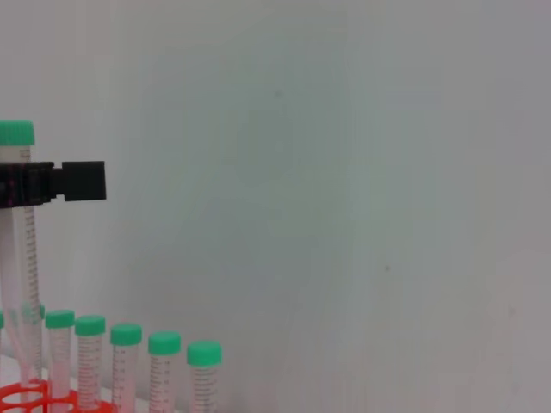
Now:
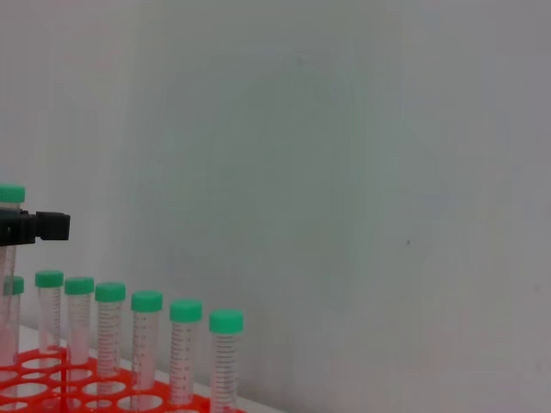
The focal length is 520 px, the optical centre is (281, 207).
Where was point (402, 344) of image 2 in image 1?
[382, 369]
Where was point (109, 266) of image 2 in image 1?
[93, 294]
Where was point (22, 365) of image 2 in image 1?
[3, 400]
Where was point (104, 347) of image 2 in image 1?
[85, 380]
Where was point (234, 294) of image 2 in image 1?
[217, 321]
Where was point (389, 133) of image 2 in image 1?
[364, 161]
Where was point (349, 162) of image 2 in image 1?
[326, 189]
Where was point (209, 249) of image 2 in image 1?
[192, 277]
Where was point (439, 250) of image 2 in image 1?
[415, 275]
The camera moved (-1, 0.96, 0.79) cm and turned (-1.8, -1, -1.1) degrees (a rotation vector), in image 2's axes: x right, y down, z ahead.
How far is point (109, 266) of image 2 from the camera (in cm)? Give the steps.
Same point in image 1: (93, 294)
Lens distortion: small
With the camera's turn undone = (93, 294) rotated by (1.8, 1, 1.1) degrees = (103, 273)
Shift in y = 273 - 266 = 7 px, too small to triangulate
Estimated depth ≈ 55.8 cm
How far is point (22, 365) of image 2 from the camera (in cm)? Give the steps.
Same point in image 1: (3, 400)
Lens distortion: small
With the camera's turn undone = (3, 400) rotated by (1.8, 1, 1.1) degrees = (14, 375)
Shift in y = 375 - 365 = 10 px
Pixels from centre = 375 - 207 = 168 px
Depth = (focal length · move down - pixels from centre · move ahead) / shift = (520 · 0.96 - 168 · 0.79) / 10 = (499.2 - 132.72) / 10 = 366.48 / 10 = 36.6 cm
